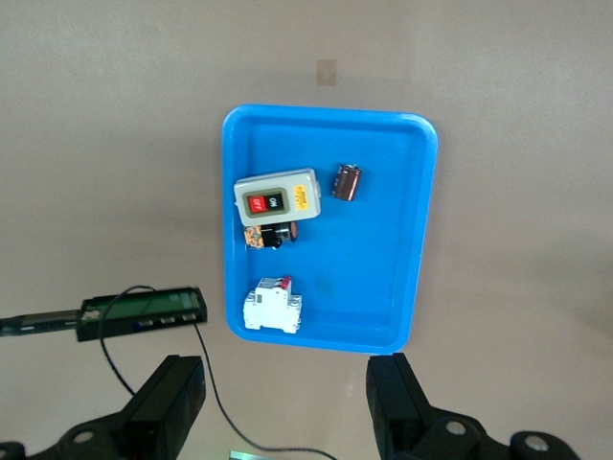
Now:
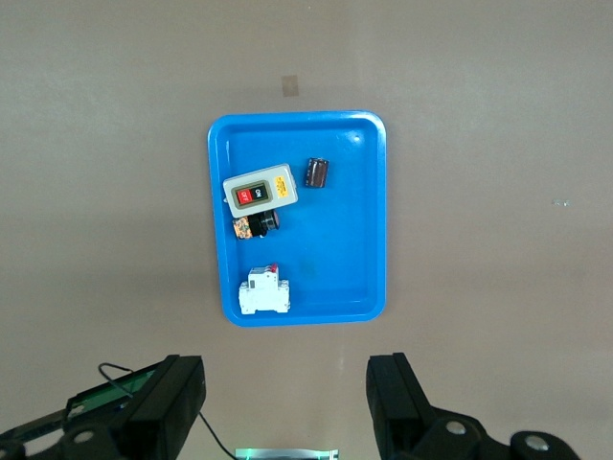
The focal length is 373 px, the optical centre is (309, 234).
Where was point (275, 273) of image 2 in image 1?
[286, 290]
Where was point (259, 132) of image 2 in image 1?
[283, 126]
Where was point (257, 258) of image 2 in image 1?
[269, 267]
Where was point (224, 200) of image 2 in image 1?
[235, 204]
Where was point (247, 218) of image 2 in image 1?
[259, 226]
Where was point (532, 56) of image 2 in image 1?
out of view
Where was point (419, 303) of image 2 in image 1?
[448, 341]
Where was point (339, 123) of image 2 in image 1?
[381, 125]
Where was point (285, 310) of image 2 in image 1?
[293, 330]
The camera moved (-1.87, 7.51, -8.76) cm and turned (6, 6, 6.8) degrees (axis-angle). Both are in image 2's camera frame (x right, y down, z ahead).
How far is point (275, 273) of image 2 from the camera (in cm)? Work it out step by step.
Match in image 1: (286, 290)
Lens distortion: small
Corrected for the turn = (286, 290) rotated by (-6, -6, -6.8) degrees = (255, 336)
Shift in y = 336 - 273 = 63 px
Pixels from centre = 336 - 234 = 102 px
Depth = (focal length * move down - pixels from centre * move ahead) / shift = (373 * 7.51 - 102 * (-8.76)) / 63 = (2801.23 - (-893.52)) / 63 = 3694.75 / 63 = 58.6 cm
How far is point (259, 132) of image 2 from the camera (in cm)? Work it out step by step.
Match in image 1: (283, 126)
Lens distortion: small
Corrected for the turn = (283, 126) rotated by (-6, -6, -6.8) degrees = (234, 172)
Shift in y = 172 - 132 = 40 px
Pixels from centre = 172 - 234 = -62 px
Depth = (focal length * move down - pixels from centre * move ahead) / shift = (373 * 7.51 - (-62) * (-8.76)) / 40 = (2801.23 - 543.12) / 40 = 2258.11 / 40 = 56.5 cm
